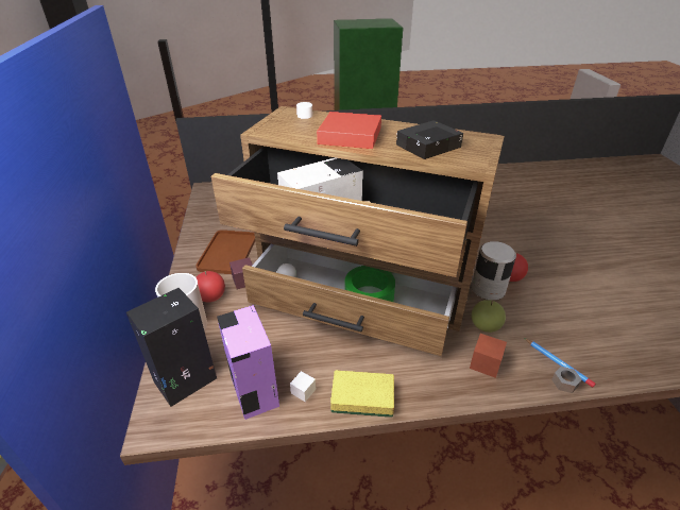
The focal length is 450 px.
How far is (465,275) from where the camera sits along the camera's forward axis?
0.82 m

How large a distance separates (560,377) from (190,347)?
638 mm

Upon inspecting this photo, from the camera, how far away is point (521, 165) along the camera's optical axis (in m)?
1.51

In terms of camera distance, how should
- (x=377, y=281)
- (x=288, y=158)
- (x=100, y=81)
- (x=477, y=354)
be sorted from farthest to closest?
(x=100, y=81) → (x=377, y=281) → (x=288, y=158) → (x=477, y=354)

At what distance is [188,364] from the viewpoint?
753 millimetres

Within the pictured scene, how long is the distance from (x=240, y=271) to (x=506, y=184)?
0.88m

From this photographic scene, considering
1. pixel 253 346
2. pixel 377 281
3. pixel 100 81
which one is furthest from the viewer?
pixel 100 81

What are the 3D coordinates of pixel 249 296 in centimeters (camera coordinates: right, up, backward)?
(-19.0, -8.8, -94.4)

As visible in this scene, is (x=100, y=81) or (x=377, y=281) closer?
(x=377, y=281)

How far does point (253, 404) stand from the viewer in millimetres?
737

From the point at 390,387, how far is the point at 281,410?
19.0cm

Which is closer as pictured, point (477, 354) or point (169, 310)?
point (169, 310)

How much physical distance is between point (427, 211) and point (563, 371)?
1.230ft

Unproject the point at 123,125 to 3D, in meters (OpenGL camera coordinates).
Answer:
(-0.574, 0.343, -1.196)

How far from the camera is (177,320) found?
694 millimetres

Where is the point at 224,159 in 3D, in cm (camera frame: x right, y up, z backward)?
(-35.4, 29.2, -138.2)

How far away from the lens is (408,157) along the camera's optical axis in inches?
29.51

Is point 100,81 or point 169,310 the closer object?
point 169,310

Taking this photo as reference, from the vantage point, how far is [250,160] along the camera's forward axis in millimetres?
821

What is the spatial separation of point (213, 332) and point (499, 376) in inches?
21.99

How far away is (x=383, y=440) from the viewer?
1.50 metres

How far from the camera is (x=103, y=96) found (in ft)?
3.53

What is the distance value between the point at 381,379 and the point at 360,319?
0.394 feet
